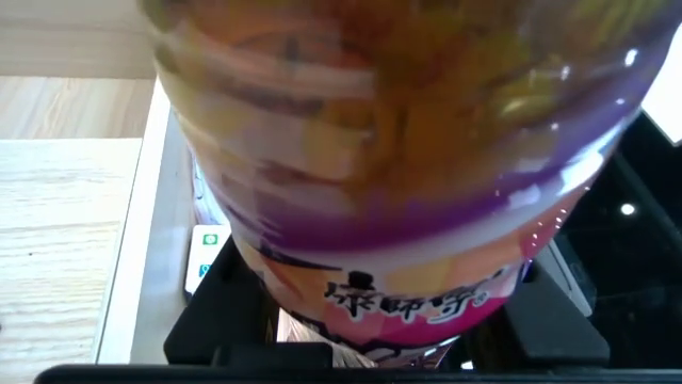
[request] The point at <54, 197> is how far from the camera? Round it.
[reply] 26 cm.
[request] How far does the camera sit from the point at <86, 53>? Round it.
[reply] 96 cm.
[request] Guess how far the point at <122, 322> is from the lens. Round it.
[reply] 22 cm.
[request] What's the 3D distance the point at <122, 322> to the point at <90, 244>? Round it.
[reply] 6 cm.
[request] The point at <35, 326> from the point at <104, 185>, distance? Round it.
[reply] 11 cm.
